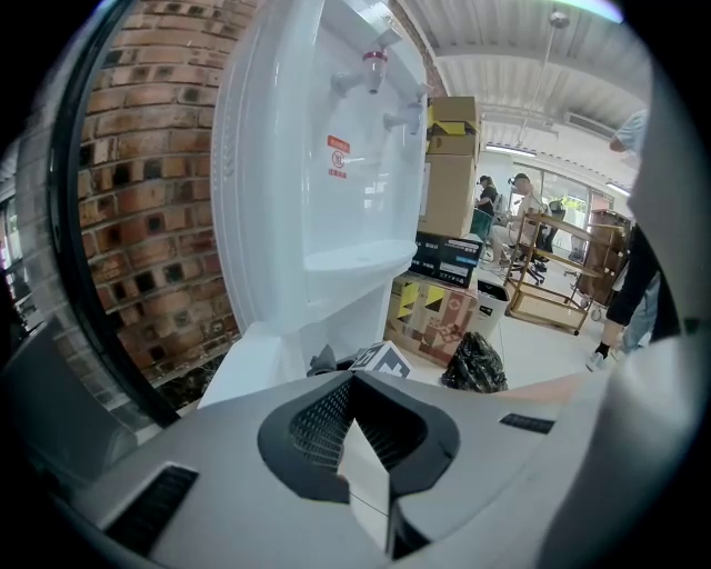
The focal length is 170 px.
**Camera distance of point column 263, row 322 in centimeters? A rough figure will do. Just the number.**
16

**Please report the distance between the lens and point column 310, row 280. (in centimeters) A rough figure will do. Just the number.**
15

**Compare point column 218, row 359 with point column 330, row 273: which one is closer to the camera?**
point column 330, row 273

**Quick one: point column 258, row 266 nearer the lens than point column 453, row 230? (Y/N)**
Y

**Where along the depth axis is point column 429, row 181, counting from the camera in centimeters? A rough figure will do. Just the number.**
43

